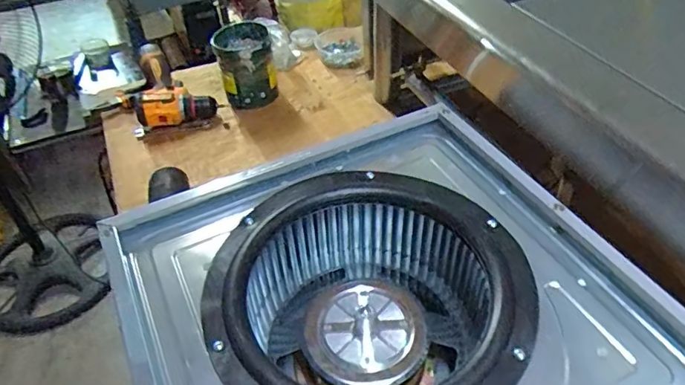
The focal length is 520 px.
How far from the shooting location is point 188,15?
193.2 centimetres

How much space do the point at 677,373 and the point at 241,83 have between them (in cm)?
79.0

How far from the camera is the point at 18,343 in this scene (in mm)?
1485

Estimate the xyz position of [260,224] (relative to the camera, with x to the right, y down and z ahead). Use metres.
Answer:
(-0.083, 0.032, 0.525)

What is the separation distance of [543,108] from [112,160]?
726 millimetres

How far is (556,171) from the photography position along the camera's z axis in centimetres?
70.0

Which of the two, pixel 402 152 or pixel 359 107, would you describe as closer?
pixel 402 152

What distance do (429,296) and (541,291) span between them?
0.17m

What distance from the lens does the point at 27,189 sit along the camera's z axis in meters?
1.79

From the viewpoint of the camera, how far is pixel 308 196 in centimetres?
55.0

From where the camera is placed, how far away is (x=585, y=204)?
68.9 centimetres

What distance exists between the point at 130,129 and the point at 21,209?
2.879 ft

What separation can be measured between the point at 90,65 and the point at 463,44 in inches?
55.83

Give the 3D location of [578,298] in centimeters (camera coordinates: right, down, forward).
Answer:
(20.2, 9.1, 44.7)

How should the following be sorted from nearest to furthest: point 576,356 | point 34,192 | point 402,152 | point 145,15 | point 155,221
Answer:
1. point 576,356
2. point 155,221
3. point 402,152
4. point 34,192
5. point 145,15

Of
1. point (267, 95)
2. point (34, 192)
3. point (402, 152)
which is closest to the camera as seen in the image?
point (402, 152)

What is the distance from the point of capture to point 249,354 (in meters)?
0.42

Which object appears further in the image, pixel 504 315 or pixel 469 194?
pixel 469 194

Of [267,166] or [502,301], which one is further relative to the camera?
[267,166]

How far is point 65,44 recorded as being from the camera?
2266mm

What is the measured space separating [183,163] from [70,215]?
108.5 cm

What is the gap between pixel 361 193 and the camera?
548mm

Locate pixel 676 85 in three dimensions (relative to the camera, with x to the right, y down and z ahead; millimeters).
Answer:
(471, -150, 736)
